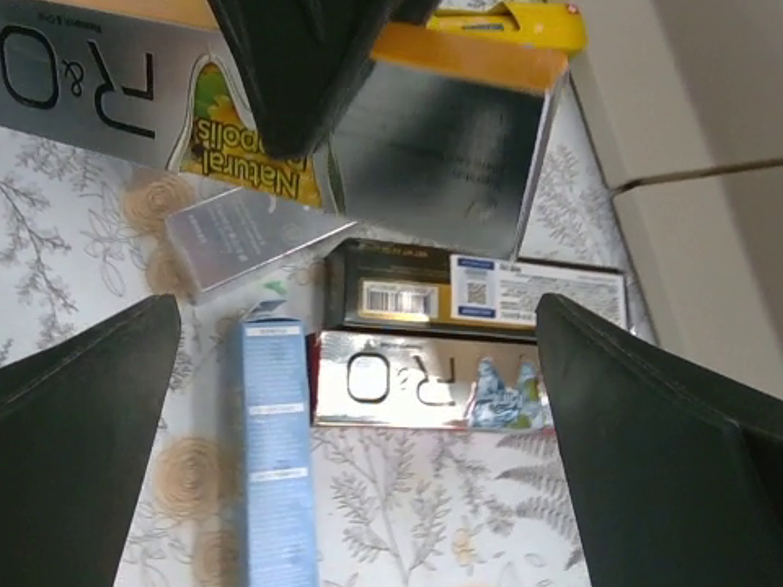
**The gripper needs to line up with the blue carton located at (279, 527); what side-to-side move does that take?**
0.036 metres left

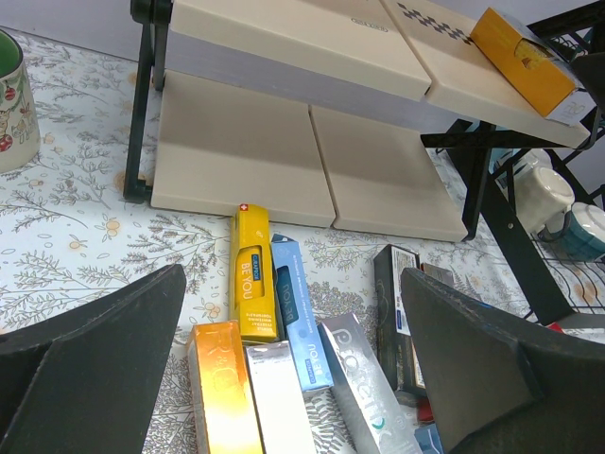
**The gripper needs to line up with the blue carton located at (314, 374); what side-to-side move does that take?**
0.019 metres right

